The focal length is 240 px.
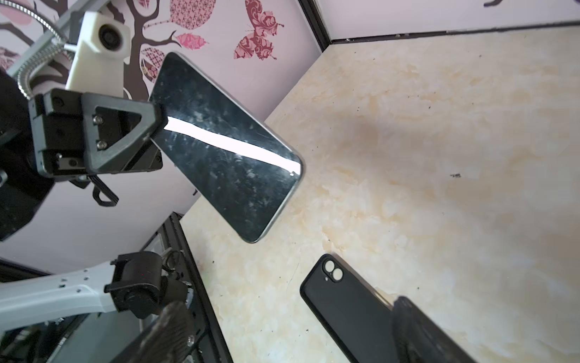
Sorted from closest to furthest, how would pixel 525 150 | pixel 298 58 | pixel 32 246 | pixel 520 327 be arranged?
pixel 520 327 < pixel 525 150 < pixel 32 246 < pixel 298 58

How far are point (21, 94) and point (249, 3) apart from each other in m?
0.60

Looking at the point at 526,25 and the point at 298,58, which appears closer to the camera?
the point at 526,25

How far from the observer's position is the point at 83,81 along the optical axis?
8.57 inches

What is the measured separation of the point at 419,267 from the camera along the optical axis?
30.4cm

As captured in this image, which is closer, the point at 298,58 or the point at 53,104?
the point at 53,104

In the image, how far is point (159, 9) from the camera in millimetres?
556

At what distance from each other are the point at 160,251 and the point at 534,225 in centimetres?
74.5

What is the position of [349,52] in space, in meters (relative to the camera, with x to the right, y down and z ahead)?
(0.171, -0.350, 0.677)

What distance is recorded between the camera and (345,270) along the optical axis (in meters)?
0.35

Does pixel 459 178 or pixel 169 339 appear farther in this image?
pixel 459 178

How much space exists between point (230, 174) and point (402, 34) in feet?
2.15

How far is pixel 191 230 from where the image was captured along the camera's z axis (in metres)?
0.63

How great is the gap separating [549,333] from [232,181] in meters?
0.31

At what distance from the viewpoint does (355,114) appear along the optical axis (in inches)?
20.59

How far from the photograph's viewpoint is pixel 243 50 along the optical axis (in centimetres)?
69.2

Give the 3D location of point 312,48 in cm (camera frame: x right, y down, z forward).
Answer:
(7.7, -43.3, 81.2)

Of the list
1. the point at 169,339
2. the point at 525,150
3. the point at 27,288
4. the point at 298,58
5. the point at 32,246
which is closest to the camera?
the point at 169,339

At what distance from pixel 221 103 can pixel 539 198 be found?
0.36 m

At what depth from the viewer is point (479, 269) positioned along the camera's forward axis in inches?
10.69

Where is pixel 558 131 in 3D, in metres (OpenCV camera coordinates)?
(0.338, -0.059, 0.299)

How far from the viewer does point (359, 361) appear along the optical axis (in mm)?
286

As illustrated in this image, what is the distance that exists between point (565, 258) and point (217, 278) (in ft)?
1.64
